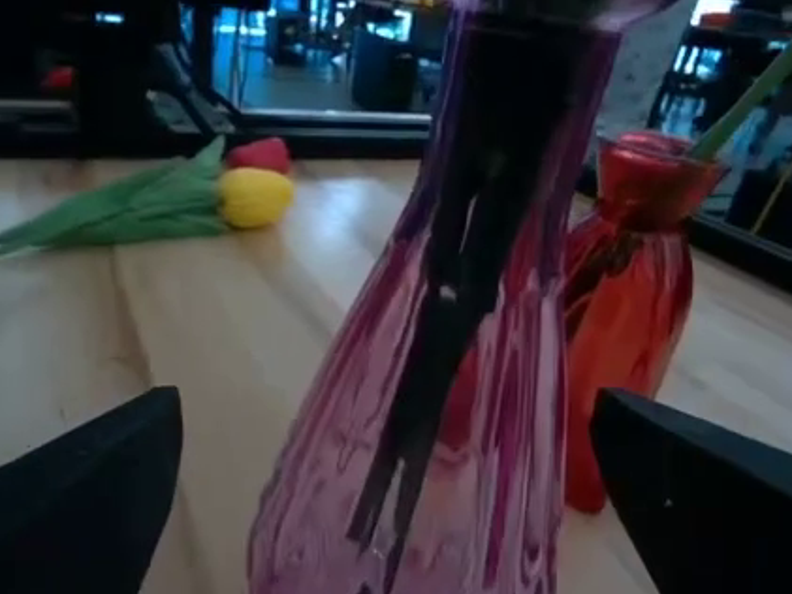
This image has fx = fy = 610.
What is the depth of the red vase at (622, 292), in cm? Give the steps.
Actual size ≈ 11.3 cm
Opposite edges: (568, 500), (664, 136)
Apparent size = √((664 − 568)² + (500 − 136)²) = 376 px
Distance = focal length × actual size / apparent size = 610 × 11.3 / 376 = 18.3 cm
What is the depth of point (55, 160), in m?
0.415
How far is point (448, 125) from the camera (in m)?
0.080
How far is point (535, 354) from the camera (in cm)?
9.1
